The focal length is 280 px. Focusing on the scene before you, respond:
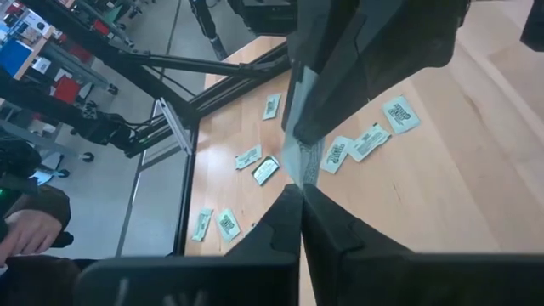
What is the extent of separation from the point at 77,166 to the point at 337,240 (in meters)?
4.371

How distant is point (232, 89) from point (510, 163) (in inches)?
21.73

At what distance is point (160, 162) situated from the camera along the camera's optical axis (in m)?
2.479

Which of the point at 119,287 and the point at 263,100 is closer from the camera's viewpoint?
the point at 119,287

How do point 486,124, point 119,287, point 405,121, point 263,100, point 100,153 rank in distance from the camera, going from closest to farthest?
point 119,287 → point 486,124 → point 405,121 → point 263,100 → point 100,153

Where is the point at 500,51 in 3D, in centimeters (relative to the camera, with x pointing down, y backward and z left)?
(-13.3, -36.5, -31.1)

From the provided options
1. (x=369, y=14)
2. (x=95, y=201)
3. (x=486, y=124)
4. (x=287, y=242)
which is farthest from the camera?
(x=95, y=201)

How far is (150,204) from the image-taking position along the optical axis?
224.0cm

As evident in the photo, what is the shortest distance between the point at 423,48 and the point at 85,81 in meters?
4.453

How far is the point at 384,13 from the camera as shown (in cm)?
9.9

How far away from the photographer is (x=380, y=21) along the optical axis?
0.328 ft

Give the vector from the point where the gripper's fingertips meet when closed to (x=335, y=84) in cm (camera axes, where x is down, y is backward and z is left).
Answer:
(-4.3, 0.5, -1.4)

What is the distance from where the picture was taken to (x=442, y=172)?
336 mm

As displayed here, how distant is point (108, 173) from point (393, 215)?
10.586 ft

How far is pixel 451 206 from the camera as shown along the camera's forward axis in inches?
12.35

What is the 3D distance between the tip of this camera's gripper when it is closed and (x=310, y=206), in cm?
2.5

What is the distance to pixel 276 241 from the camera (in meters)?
0.062

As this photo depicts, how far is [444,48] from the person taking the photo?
0.117 metres

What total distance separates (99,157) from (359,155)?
3652 millimetres

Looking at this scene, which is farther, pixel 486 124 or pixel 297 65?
pixel 486 124

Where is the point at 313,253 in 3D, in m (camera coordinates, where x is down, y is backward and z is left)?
(0.031, -0.082, -0.013)

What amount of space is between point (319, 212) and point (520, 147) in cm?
34.7

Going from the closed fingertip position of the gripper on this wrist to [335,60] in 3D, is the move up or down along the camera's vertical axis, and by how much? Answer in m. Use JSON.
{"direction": "up", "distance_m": 0.053}

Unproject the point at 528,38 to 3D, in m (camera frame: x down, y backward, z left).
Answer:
(-0.049, -0.119, -0.113)

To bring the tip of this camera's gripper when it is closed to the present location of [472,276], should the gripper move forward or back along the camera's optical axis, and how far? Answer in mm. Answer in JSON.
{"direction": "back", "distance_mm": 76}

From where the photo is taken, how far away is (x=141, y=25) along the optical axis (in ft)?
14.756

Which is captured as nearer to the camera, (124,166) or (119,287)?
(119,287)
